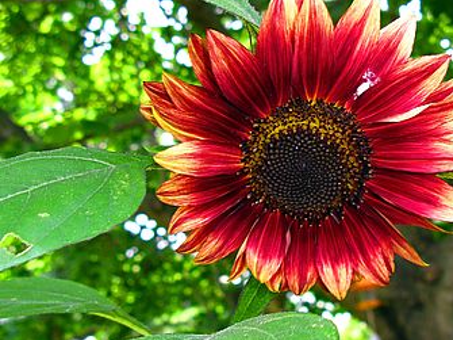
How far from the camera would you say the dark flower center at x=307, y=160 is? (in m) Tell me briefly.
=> The camera is separated from the dark flower center at x=307, y=160 by 0.582 m.
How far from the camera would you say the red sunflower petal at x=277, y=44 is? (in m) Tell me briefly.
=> The camera is separated from the red sunflower petal at x=277, y=44 by 0.544 m.
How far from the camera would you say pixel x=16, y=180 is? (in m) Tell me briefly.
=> The camera is separated from pixel x=16, y=180 by 0.509 m.
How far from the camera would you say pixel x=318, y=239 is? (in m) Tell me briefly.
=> The camera is separated from pixel x=318, y=239 by 0.581 m.
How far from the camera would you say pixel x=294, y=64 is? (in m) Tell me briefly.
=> The camera is separated from pixel x=294, y=64 by 0.552 m.
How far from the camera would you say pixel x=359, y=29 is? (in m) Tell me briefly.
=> The camera is separated from pixel x=359, y=29 by 0.550 m.
